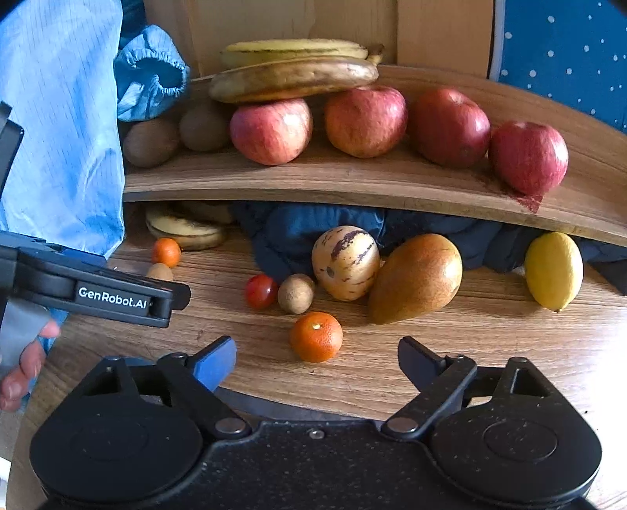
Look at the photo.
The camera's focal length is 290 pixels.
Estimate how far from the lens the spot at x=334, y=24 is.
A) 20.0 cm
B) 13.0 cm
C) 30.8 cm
A
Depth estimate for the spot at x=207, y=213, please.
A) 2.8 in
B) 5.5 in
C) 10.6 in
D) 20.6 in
C
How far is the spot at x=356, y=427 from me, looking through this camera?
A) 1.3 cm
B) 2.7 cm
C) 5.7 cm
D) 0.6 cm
C
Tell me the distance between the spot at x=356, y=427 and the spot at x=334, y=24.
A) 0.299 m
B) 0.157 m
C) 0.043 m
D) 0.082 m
A
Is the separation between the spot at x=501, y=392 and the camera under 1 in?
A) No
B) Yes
A
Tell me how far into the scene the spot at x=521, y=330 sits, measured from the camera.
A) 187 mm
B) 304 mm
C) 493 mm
A
